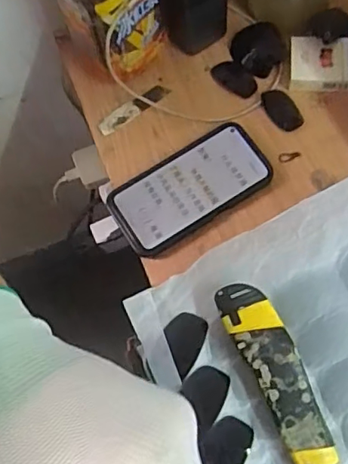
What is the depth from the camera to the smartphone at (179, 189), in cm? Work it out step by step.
Opposite edges: (122, 232), (258, 147)
Real size across the view ≈ 16.6 cm
Size in pixels = √((258 - 122)² + (232 - 147)²) = 160 px
Focal length ≈ 540 px
Distance from the camera = focal length × real size / size in pixels = 540 × 16.6 / 160 = 56.0 cm
